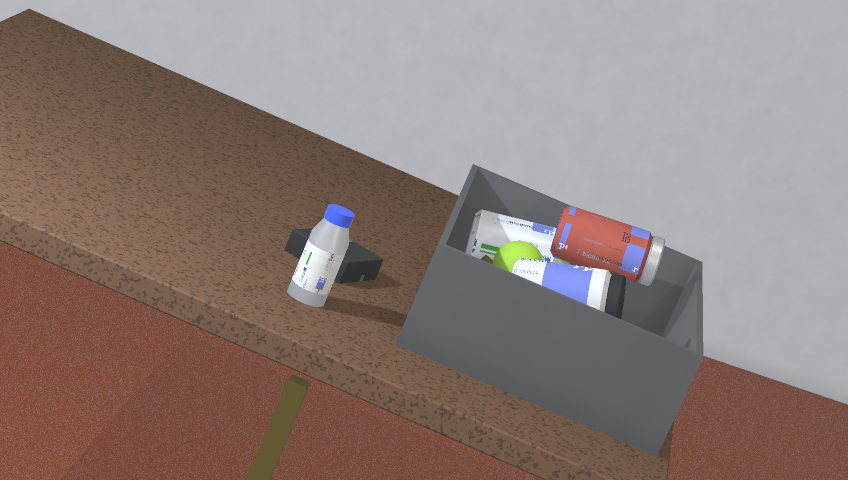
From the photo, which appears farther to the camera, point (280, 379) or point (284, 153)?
point (280, 379)

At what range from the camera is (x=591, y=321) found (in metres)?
2.492

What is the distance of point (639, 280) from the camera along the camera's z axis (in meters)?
2.753

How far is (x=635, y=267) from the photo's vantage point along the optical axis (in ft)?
8.971

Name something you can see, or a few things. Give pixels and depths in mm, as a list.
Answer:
- jar (607, 245): 2732 mm

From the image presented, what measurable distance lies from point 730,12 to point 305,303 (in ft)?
12.692

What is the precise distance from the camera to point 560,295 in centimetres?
248.9

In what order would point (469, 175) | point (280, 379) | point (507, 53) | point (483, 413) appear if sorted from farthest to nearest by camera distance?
point (507, 53), point (280, 379), point (469, 175), point (483, 413)

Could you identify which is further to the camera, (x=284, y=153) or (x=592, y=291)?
(x=284, y=153)

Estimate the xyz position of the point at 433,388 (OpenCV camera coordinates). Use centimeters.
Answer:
(1.0, 15.1, 243.9)

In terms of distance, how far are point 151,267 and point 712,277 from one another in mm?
4172

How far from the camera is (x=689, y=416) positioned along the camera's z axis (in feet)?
19.629

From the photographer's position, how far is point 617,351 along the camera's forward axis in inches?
98.28

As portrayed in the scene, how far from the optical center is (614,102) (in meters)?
6.262

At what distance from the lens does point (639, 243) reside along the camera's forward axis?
2.734 meters

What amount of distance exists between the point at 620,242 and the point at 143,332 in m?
2.430

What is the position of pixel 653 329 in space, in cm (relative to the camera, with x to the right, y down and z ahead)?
(27.8, 10.8, 289.2)

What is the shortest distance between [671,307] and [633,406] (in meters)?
0.394
